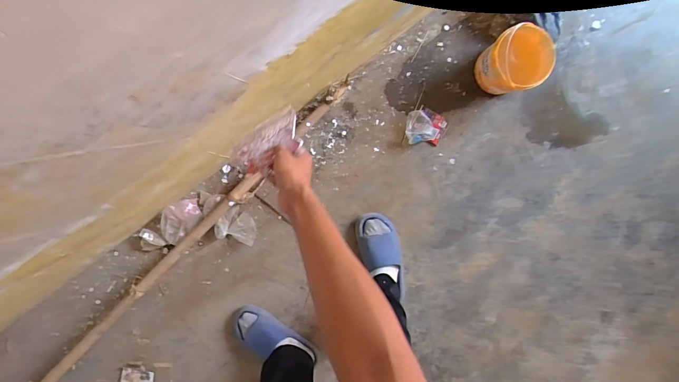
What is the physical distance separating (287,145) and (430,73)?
666 mm

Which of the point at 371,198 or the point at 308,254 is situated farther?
the point at 371,198

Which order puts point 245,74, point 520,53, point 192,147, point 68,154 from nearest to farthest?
point 68,154, point 245,74, point 192,147, point 520,53

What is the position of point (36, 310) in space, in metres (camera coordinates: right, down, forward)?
(-0.898, 0.354, 1.127)

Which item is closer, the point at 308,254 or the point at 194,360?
the point at 308,254

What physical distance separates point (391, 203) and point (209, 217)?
21.26 inches

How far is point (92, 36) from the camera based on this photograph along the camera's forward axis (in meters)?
0.255

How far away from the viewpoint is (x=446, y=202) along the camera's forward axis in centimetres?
116.1

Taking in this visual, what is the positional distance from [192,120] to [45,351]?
112.1 centimetres

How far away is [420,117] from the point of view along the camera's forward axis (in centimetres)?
111.2

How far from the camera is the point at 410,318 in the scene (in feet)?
3.955

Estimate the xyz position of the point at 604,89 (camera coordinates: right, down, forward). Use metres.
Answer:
(0.788, -0.302, 1.130)

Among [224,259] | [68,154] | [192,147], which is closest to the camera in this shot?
[68,154]

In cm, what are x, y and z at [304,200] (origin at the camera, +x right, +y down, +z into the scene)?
(-4.6, 1.3, 50.2)

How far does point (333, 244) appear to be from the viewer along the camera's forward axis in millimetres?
441

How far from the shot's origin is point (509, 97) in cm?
112.1

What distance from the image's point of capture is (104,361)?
1.152 metres

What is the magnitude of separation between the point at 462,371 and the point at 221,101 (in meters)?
1.106

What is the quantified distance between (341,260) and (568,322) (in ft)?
3.759

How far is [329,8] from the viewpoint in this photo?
0.507m

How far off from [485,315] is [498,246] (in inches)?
8.69

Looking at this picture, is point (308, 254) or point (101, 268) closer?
point (308, 254)

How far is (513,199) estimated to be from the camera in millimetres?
1150
